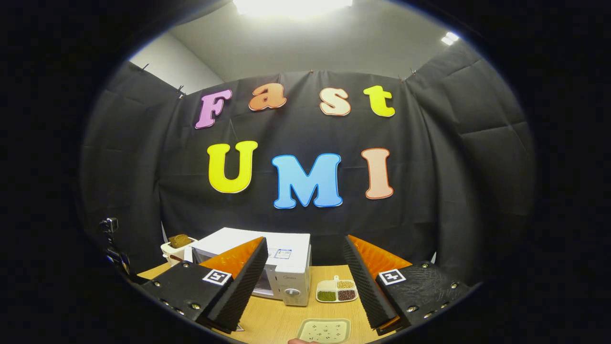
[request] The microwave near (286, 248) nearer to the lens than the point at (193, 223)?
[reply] yes
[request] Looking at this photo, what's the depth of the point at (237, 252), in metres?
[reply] around 0.109 m
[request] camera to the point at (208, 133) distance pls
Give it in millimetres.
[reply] around 751 mm
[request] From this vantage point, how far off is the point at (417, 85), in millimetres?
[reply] around 611 mm
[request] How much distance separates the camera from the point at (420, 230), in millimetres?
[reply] around 636 mm
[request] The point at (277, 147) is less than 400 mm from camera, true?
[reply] no
